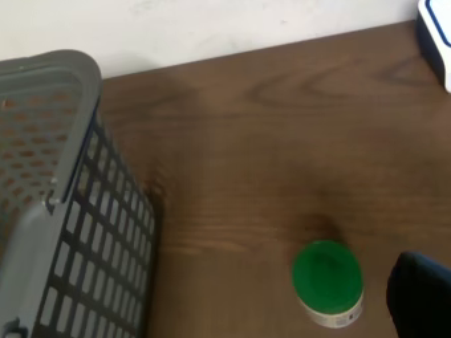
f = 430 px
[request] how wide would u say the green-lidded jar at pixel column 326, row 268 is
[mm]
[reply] 65 millimetres
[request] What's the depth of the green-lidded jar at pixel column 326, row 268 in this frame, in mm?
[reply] 416 millimetres
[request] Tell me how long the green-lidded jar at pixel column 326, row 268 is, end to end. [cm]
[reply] 9.1 centimetres
